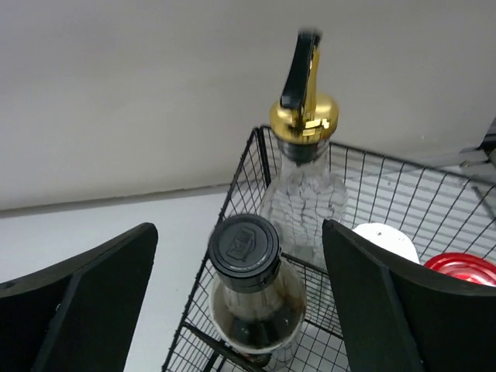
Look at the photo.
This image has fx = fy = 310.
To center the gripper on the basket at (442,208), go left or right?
Right
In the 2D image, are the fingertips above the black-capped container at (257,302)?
Yes
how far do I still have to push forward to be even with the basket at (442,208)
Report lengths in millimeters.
180mm
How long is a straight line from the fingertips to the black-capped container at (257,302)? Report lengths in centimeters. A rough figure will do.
4cm
